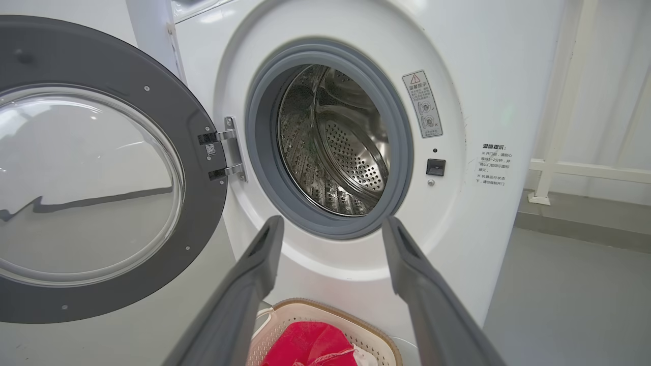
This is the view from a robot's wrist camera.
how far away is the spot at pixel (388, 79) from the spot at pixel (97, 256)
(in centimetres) Approx. 51.1 centimetres.
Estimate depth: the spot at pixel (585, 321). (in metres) Approx. 0.572 metres.
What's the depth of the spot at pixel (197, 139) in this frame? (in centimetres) Approx. 45.1 centimetres.
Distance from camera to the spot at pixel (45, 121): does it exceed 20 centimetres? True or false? True.
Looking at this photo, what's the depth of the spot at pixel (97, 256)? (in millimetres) Approx. 398 millimetres.
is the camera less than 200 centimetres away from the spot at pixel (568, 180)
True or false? True.
